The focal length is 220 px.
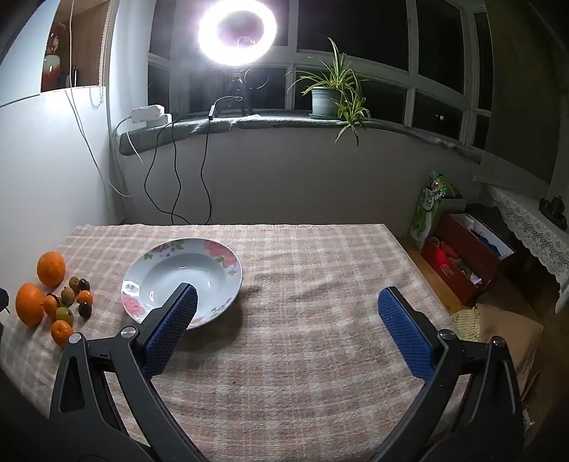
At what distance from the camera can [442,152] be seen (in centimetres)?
67.0

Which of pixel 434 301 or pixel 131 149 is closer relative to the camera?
pixel 434 301

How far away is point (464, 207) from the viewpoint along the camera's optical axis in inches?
26.88

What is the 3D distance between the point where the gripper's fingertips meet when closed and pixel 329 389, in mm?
141

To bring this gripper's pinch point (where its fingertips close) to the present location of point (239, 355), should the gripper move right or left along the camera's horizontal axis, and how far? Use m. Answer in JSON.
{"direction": "left", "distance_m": 0.051}

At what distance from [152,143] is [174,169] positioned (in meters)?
0.120

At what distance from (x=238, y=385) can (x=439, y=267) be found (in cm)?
76.9

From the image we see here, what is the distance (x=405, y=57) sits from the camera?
106.3 cm

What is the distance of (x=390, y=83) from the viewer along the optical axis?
1157mm

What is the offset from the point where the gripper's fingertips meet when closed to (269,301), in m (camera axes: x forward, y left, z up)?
(0.148, 0.023, -0.066)

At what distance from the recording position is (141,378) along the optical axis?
0.134 feet

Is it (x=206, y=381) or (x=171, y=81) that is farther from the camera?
(x=171, y=81)

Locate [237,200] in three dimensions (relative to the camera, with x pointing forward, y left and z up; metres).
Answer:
(0.710, 0.161, 0.079)

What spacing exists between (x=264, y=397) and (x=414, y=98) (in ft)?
5.882

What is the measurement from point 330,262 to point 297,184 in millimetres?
402

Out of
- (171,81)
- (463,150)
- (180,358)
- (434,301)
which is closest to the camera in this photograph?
(180,358)

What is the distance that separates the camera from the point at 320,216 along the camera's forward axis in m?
0.768

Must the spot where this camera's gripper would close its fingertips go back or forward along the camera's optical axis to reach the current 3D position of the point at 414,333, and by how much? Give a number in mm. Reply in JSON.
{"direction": "back", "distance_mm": 61}

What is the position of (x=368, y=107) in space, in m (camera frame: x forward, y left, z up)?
(1.280, -0.567, 0.810)

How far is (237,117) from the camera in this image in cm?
63.5

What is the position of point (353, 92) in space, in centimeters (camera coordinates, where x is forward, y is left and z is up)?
(54.2, -19.8, 39.1)

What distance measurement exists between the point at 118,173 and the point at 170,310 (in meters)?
0.798

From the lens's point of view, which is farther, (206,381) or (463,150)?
(463,150)

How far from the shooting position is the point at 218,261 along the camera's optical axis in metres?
0.311

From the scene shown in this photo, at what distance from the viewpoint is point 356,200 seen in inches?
29.53

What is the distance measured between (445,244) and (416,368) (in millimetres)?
821

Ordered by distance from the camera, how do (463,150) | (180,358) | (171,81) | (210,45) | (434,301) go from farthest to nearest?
(171,81)
(463,150)
(210,45)
(434,301)
(180,358)
